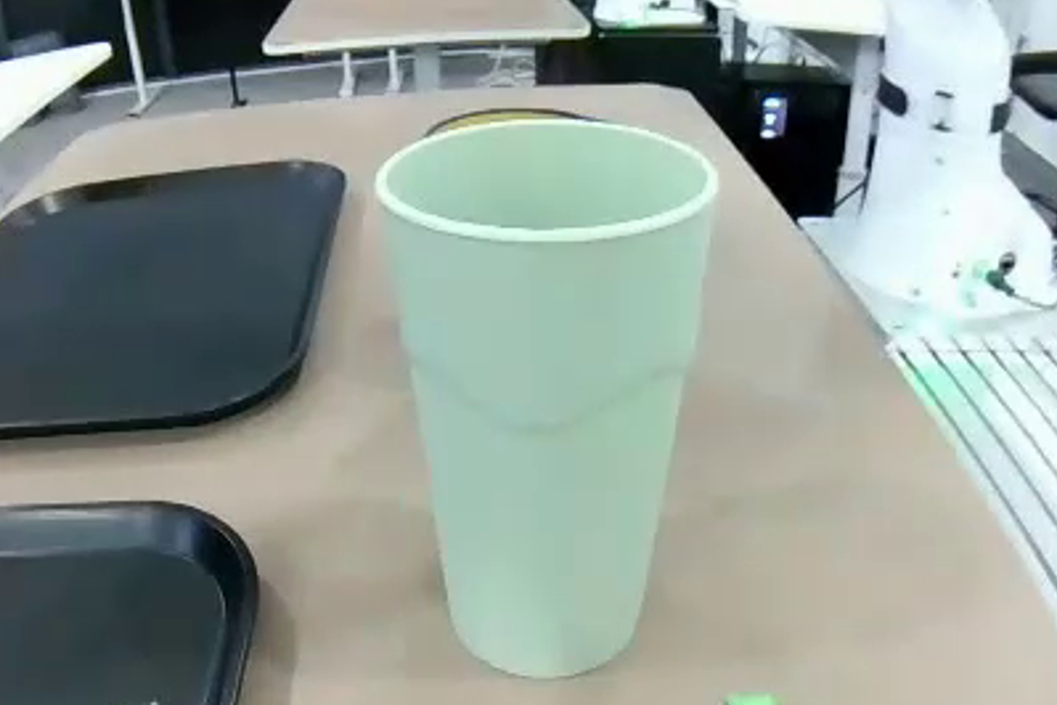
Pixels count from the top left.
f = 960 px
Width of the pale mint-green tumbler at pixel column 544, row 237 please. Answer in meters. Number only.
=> 0.073
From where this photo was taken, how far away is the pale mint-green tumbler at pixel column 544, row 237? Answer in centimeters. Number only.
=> 20.7
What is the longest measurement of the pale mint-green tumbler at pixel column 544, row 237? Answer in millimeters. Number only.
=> 171
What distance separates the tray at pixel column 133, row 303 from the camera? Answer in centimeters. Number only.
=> 54.8
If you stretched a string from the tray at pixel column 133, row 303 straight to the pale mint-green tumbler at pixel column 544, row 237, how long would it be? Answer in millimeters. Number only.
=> 402
